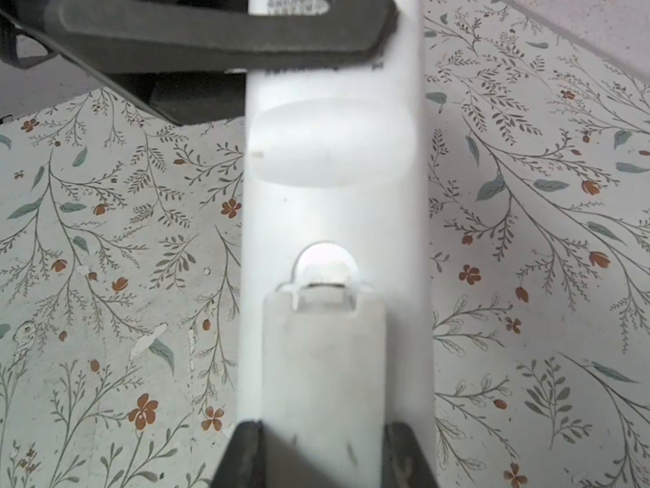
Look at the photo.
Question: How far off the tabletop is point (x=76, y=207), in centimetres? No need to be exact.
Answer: 0 centimeters

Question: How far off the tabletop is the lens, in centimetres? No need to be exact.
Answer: 31 centimeters

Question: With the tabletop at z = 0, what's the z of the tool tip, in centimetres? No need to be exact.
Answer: 21 centimeters

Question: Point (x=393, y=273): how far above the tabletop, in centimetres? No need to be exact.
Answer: 22 centimeters

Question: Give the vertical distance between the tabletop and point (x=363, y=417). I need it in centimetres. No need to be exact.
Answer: 22 centimeters

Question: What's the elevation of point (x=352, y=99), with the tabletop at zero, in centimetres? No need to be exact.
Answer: 24 centimeters

